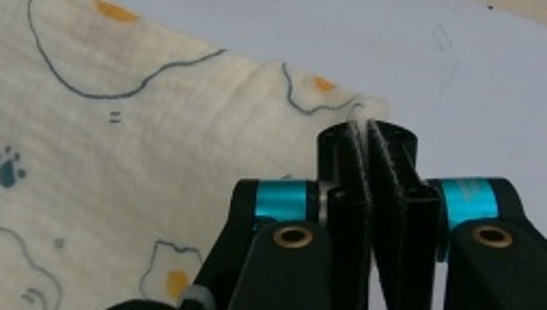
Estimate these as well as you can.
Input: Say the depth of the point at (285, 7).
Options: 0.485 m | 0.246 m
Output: 0.246 m
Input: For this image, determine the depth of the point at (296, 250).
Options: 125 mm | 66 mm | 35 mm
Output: 66 mm
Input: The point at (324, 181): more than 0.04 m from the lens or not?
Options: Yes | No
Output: Yes
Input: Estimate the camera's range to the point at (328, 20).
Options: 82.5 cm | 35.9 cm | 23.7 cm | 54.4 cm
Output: 23.7 cm
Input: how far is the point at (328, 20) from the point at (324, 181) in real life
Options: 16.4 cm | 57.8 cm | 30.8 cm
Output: 16.4 cm
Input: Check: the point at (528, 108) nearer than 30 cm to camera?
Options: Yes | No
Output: Yes
